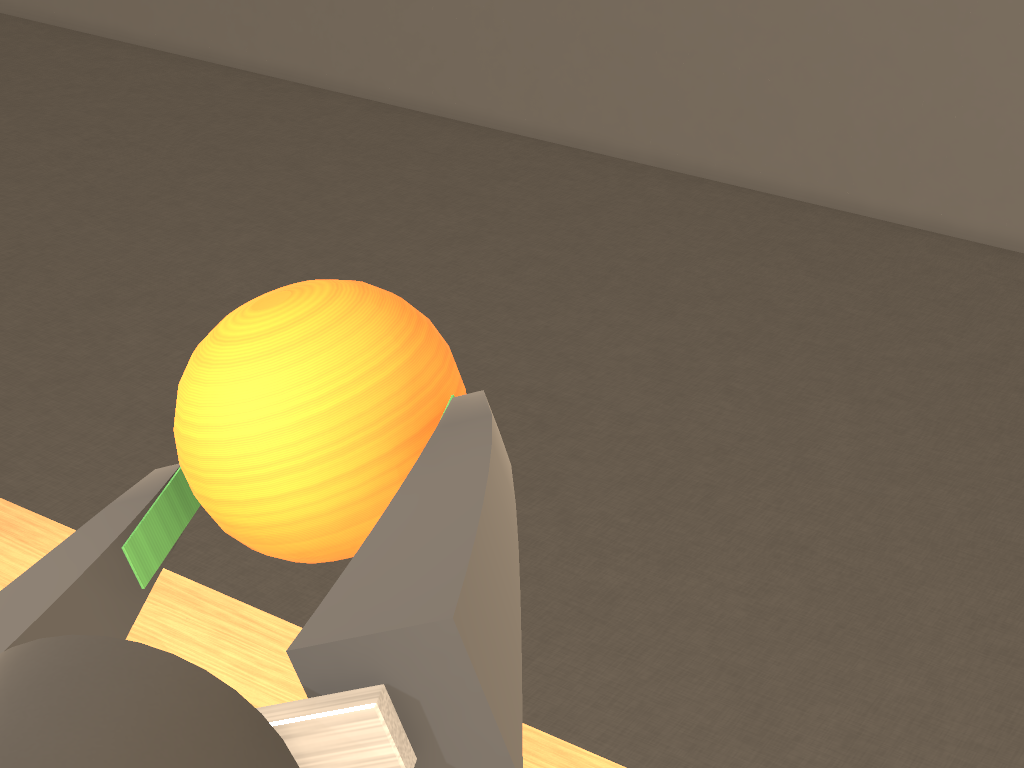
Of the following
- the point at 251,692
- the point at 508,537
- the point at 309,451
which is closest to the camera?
the point at 508,537

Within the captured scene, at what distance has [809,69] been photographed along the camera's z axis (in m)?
3.773

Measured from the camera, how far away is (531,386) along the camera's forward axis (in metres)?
2.977

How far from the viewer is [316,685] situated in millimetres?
271

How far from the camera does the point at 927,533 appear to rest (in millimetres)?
2544

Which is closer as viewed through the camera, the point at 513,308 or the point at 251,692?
the point at 251,692

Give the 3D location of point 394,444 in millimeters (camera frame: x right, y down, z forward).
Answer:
(-26, 13, 363)

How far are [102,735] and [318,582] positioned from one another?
2.164 metres

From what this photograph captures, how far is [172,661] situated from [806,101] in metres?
3.690

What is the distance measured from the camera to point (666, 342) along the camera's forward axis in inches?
124.52

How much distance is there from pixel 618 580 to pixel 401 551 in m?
2.131

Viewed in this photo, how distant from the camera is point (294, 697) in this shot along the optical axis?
61.8 cm

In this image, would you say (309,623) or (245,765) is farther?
(309,623)

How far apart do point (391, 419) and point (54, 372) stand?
2747 mm

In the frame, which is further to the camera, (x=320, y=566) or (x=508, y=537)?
(x=320, y=566)

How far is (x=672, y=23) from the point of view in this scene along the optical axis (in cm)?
393.9

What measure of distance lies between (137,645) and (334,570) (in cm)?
217.3

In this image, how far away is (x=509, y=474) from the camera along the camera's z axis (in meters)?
0.352

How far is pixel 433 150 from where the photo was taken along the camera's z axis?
4.192m

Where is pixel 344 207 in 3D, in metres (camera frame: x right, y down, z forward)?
(-0.391, -0.412, 3.800)

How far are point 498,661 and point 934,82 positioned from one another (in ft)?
11.586

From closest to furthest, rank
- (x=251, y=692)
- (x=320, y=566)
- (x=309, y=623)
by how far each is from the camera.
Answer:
(x=309, y=623) < (x=251, y=692) < (x=320, y=566)

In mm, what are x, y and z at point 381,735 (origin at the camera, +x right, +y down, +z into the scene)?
(-21, 57, 265)
